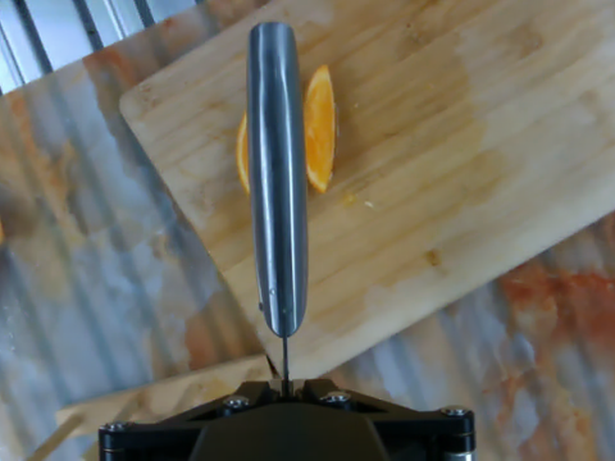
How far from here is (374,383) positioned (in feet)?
1.380

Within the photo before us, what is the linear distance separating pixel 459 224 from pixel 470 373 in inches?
4.34

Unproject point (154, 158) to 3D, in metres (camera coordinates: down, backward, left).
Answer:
(-0.050, -0.395, 0.105)

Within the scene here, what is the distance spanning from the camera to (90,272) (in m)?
0.417

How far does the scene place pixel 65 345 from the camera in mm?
420

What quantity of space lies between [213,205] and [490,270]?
194 millimetres

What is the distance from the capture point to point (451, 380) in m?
0.420

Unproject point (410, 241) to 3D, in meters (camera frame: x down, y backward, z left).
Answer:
(0.007, -0.397, -0.070)

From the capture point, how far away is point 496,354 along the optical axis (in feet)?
1.374

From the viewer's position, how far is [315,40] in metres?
0.391

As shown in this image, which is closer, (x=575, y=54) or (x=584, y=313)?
(x=575, y=54)

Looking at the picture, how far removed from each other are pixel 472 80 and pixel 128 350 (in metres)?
0.307

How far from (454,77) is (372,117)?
2.36 inches

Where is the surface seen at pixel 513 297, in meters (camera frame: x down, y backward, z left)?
(0.048, -0.416, -0.146)

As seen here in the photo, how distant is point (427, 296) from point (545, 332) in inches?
3.67

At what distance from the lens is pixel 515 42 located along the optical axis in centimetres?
39.0

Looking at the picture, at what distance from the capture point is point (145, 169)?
41.2 cm

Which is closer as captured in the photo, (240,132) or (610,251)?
(240,132)

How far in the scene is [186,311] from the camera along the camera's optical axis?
0.418 metres

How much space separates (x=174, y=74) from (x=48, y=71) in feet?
0.317
